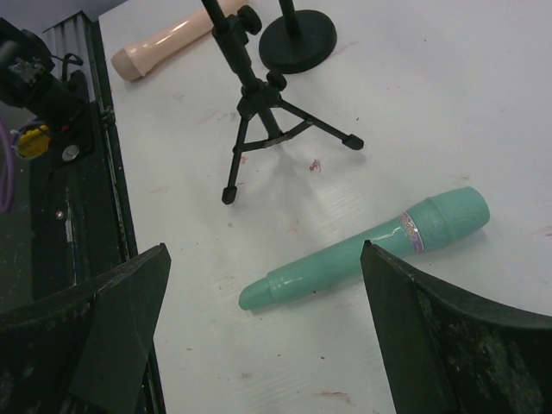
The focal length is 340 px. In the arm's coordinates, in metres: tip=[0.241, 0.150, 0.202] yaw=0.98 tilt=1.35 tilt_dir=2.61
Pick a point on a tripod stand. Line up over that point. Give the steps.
Tripod stand: at (261, 97)
Going straight down, the gripper lands at: (322, 319)
Error right in the picture ≈ -0.029 m
Error up in the picture ≈ 0.179 m
Picture right, in the arm's axes = (cos(yaw), sin(yaw)) = (cos(0.98), sin(0.98)) = (0.557, 0.830)
Picture up, in the arm's axes = (-sin(yaw), cos(yaw)) = (-0.830, 0.557)
Move = error right × picture right + error up × picture up = -0.029 × (0.557, 0.830) + 0.179 × (-0.830, 0.557) = (-0.165, 0.076) m
Goal = tip + move = (0.241, 0.150) + (-0.165, 0.076) = (0.076, 0.226) m
Length of the move = √((-0.165)² + 0.076²) = 0.182 m
Already lined up (within 0.02 m)? 0.182 ≥ 0.02, so no
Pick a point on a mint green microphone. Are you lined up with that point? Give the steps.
Mint green microphone: at (449, 216)
Going straight down, the gripper lands at: (322, 319)
Error right in the picture ≈ 0.118 m
Error up in the picture ≈ 0.072 m
Picture right, in the arm's axes = (cos(yaw), sin(yaw)) = (cos(0.98), sin(0.98)) = (0.557, 0.830)
Picture up, in the arm's axes = (-sin(yaw), cos(yaw)) = (-0.830, 0.557)
Move = error right × picture right + error up × picture up = 0.118 × (0.557, 0.830) + 0.072 × (-0.830, 0.557) = (0.006, 0.138) m
Goal = tip + move = (0.241, 0.150) + (0.006, 0.138) = (0.247, 0.288) m
Length of the move = √(0.006² + 0.138²) = 0.138 m
Lined up (within 0.02 m)? 0.138 ≥ 0.02, so no
